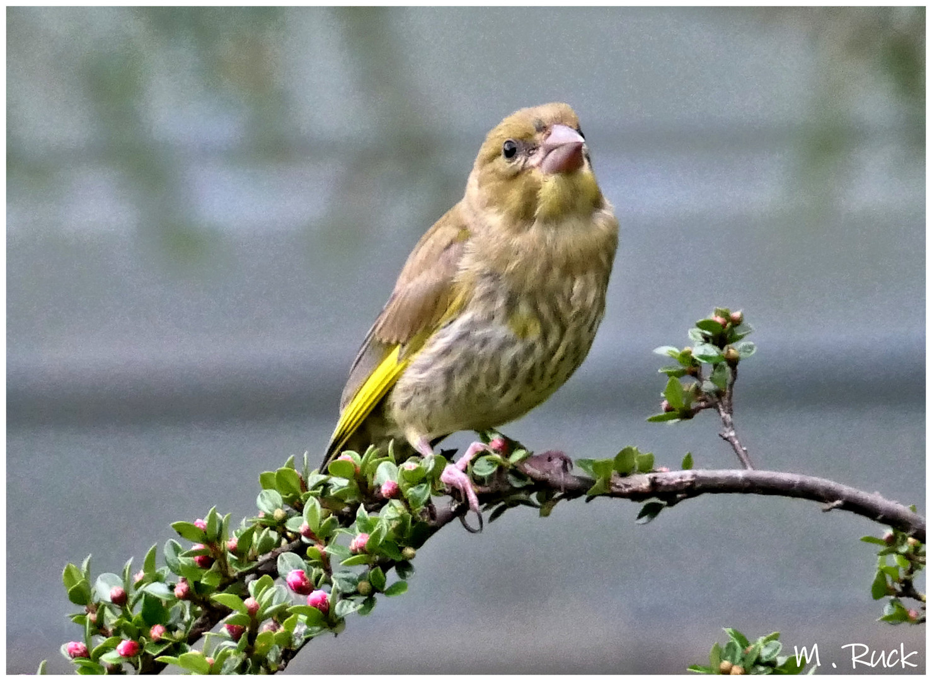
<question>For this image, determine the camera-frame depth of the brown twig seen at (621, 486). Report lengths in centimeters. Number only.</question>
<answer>37.2</answer>
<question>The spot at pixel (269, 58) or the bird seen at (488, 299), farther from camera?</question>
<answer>spot at pixel (269, 58)</answer>
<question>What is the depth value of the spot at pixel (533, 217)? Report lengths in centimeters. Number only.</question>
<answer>44.7</answer>
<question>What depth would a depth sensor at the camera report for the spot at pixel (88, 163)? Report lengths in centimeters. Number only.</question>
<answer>60.6</answer>
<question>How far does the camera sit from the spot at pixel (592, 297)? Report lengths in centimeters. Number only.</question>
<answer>44.7</answer>
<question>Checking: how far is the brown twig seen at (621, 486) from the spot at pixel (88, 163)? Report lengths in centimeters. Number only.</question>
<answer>31.7</answer>
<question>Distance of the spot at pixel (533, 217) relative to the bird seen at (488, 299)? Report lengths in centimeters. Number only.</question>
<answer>2.7</answer>
